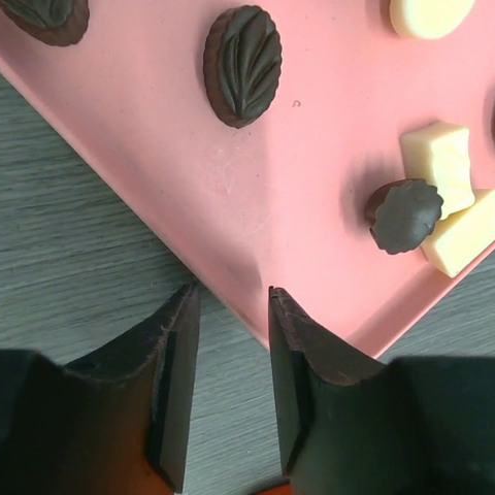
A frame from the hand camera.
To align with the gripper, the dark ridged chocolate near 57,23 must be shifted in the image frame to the right.
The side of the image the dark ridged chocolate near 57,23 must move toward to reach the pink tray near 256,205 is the right.
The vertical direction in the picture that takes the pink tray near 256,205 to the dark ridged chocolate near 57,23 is up.
